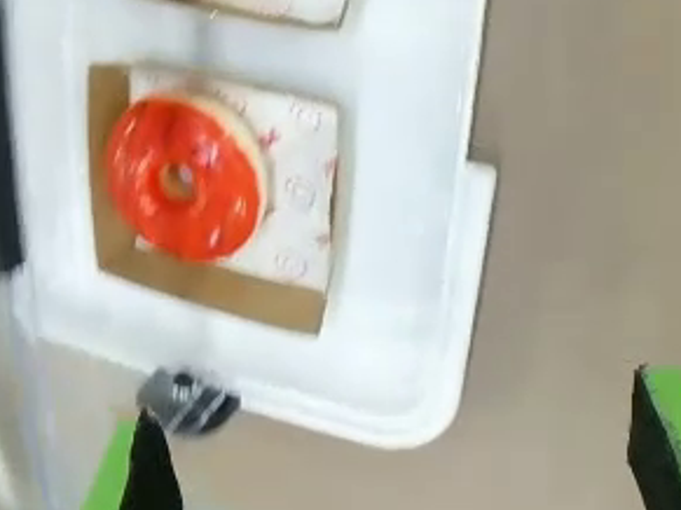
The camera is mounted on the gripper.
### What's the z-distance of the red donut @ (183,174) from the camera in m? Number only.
0.437

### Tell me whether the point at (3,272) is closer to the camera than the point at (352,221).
Yes.

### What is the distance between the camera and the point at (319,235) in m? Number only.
0.451

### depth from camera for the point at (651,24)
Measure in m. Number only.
0.357

